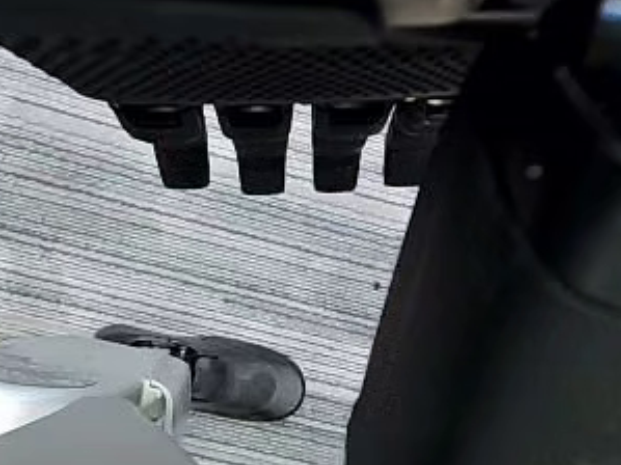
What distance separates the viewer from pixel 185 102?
0.09 metres

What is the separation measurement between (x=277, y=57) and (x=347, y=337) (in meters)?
0.51

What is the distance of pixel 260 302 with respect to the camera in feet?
1.84

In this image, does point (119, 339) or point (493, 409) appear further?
point (119, 339)

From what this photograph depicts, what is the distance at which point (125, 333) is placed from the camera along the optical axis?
21.23 inches

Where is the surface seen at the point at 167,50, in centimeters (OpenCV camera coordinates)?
(-1.6, -2.0, 7.2)

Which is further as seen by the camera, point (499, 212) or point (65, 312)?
point (65, 312)

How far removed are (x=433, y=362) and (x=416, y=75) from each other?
0.04 meters

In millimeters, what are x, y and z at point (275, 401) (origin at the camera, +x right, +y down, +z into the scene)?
(-31, 147, 539)

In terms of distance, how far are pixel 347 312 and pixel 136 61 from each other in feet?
1.66

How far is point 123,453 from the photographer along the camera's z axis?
14.8 cm

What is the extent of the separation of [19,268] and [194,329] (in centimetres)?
15.7

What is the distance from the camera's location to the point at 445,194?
0.186 feet

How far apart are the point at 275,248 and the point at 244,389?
0.418 ft

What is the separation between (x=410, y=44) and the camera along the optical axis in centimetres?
6.4

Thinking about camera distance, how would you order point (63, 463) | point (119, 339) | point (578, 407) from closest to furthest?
point (578, 407) < point (63, 463) < point (119, 339)

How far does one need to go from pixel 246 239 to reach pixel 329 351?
0.13 meters

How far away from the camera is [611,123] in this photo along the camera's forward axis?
1.74 inches

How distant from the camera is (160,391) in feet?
1.23

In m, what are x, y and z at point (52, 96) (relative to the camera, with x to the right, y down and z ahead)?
(-0.224, -0.117, 0.556)

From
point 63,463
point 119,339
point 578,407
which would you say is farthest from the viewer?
point 119,339

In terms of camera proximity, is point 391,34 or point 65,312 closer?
point 391,34

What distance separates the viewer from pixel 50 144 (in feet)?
1.81
